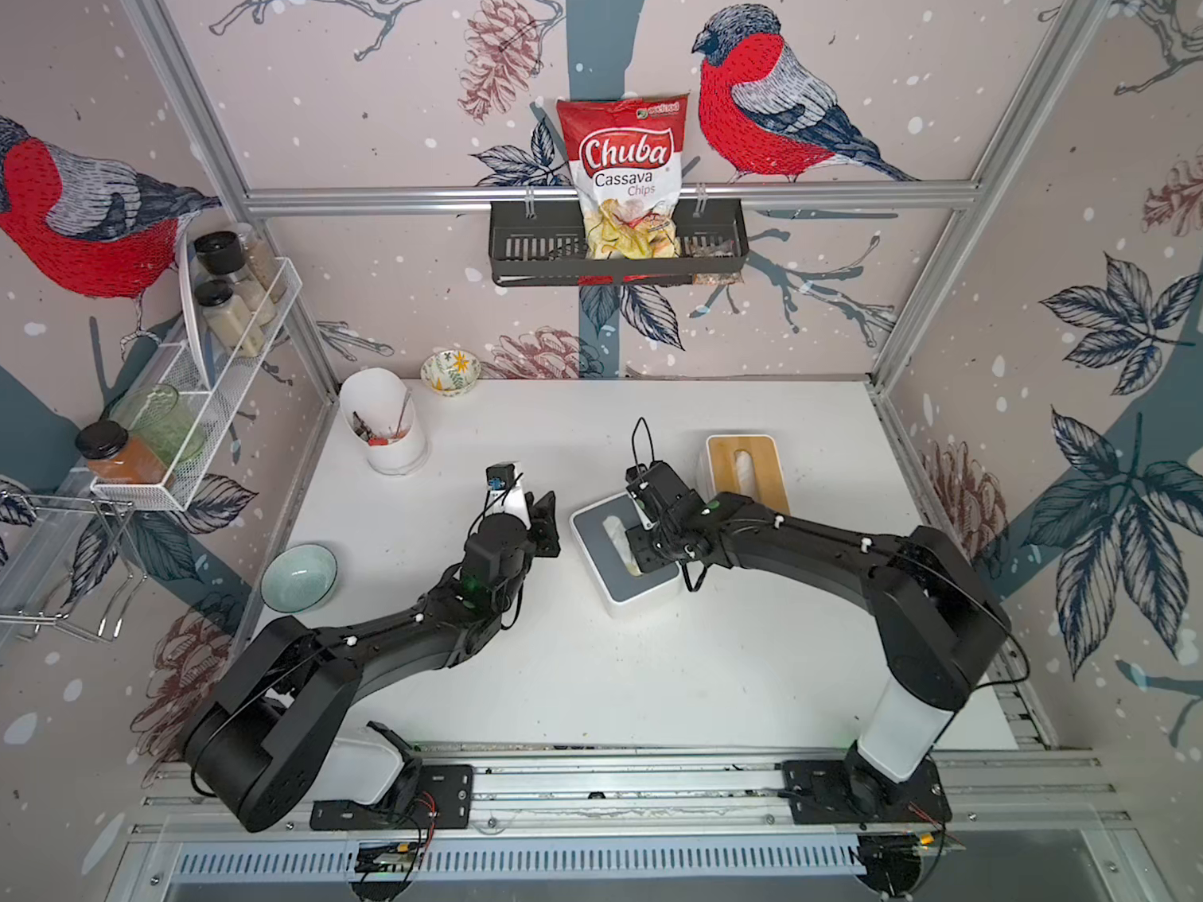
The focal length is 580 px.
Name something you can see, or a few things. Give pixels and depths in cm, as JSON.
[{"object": "white utensil holder cup", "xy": [378, 404], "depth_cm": 101.8}, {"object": "green glass cup", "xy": [154, 414], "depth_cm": 71.2}, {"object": "orange sauce jar", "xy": [110, 452], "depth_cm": 59.6}, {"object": "red Chuba chips bag", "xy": [628, 149], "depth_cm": 80.7}, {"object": "aluminium base rail", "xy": [562, 833], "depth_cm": 72.3}, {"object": "floral patterned small bowl", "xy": [445, 371], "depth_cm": 122.7}]
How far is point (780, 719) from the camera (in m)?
0.81
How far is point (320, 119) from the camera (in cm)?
89.2
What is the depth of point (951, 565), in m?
0.49
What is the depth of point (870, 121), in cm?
89.1
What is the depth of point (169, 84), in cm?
78.9
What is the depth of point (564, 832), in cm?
72.3
